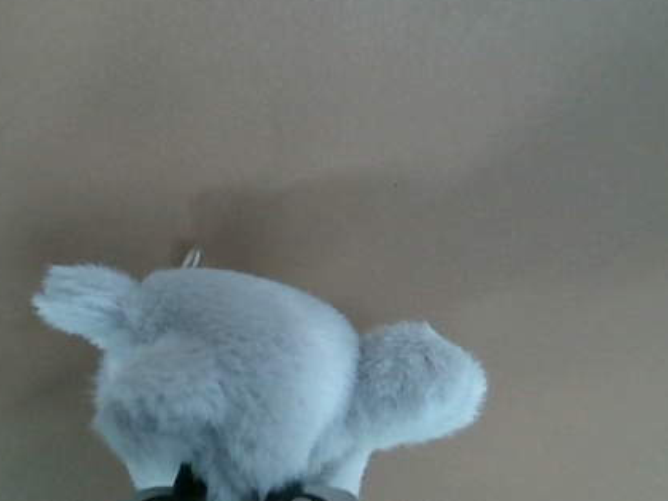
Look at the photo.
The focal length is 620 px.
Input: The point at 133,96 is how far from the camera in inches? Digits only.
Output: 8.5
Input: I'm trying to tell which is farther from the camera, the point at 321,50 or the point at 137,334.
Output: point at 321,50
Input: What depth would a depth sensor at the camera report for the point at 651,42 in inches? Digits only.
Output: 8.9
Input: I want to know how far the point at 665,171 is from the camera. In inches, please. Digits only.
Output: 9.4
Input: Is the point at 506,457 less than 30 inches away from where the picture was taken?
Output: yes
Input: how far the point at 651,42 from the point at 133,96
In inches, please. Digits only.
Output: 7.3
